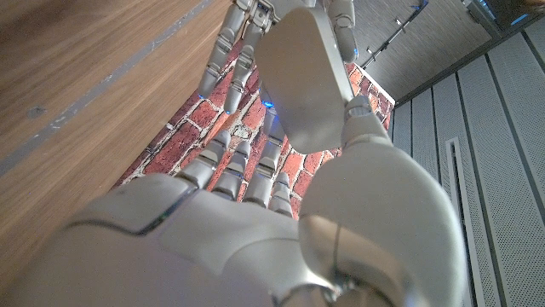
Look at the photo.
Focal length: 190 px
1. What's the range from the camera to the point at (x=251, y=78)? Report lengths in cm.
Somewhere near 74.2cm.
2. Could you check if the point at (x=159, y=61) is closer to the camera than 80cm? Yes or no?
yes
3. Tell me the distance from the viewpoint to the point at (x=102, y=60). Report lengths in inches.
Depth: 9.7in.
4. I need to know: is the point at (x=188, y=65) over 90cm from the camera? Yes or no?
no
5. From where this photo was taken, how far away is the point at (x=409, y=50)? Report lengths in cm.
The depth is 165.7cm.
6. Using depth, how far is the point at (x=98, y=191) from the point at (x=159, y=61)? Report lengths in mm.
approx 278mm
